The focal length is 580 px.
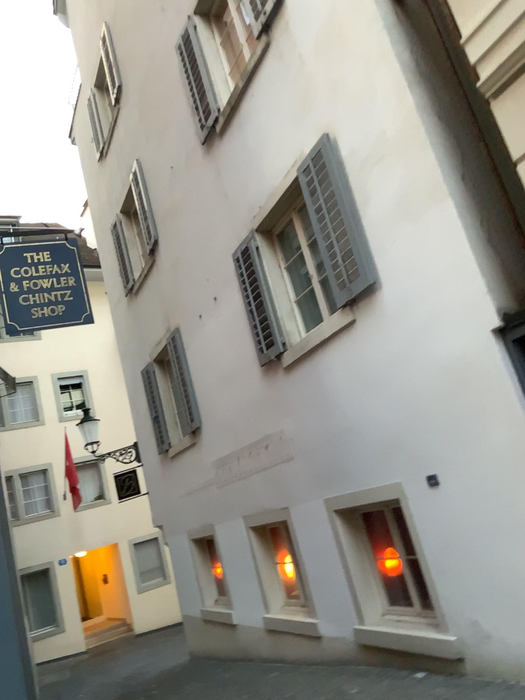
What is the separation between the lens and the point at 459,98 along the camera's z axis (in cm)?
433

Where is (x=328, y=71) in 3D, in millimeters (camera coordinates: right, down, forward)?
(556, -2254, 4812)

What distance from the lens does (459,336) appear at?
12.9 ft

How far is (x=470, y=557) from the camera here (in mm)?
4051

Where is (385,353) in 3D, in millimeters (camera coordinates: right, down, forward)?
(986, 80, 4594)

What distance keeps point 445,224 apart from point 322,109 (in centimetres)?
170

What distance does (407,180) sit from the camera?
4.20 m

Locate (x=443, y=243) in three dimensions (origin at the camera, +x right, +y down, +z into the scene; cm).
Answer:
(125, -68, 397)

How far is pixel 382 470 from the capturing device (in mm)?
4777

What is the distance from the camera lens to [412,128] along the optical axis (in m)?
4.10

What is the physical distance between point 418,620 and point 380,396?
1.86 metres

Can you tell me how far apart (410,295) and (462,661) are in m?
2.70

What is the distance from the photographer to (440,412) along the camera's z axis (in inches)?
164

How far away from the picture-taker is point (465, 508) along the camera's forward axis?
405 cm

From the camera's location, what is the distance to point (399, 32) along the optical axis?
4.33 meters

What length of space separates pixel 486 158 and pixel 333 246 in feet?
4.54
